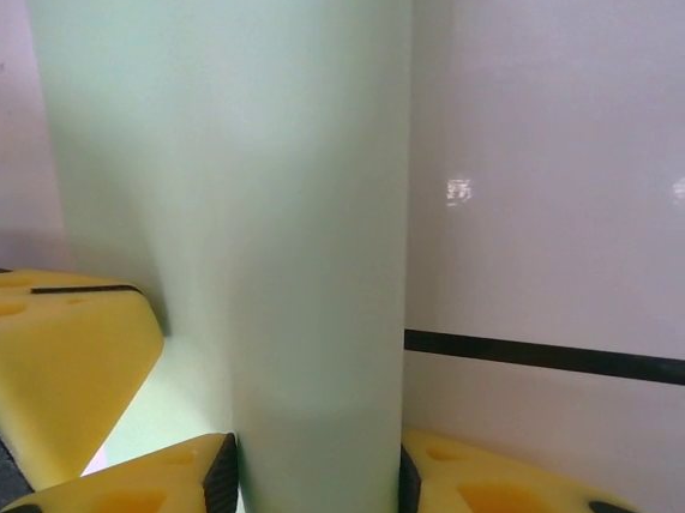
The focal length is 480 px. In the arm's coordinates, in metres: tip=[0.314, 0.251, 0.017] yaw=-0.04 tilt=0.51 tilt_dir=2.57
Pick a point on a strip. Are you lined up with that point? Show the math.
Strip: at (614, 364)
Spot straight below the gripper: (311, 455)
Gap right in the image ≈ 0.050 m
Gap up in the image ≈ 0.024 m
Image right, in the arm's axes = (cos(yaw), sin(yaw)) = (cos(-0.04), sin(-0.04)) = (0.999, -0.040)
Image up, in the arm's axes = (-sin(yaw), cos(yaw)) = (0.040, 0.999)
Move = gap right × image right + gap up × image up = 0.050 × (0.999, -0.040) + 0.024 × (0.040, 0.999) = (0.051, 0.022) m
Goal = tip + move = (0.314, 0.251) + (0.051, 0.022) = (0.365, 0.273) m
Length of the move = √(0.051² + 0.022²) = 0.056 m
Lined up (within 0.02 m)? 0.056 ≥ 0.02, so no
